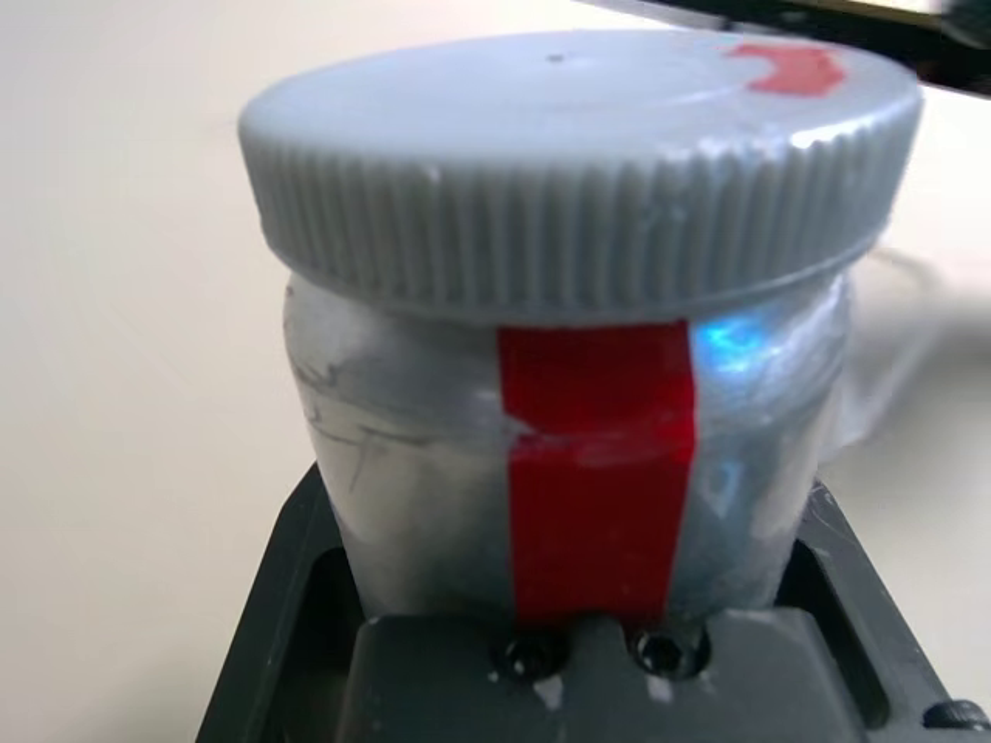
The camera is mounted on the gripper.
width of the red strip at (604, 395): 17 millimeters.
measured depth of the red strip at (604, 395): 55 millimeters.
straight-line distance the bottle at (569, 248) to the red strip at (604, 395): 14 millimeters.
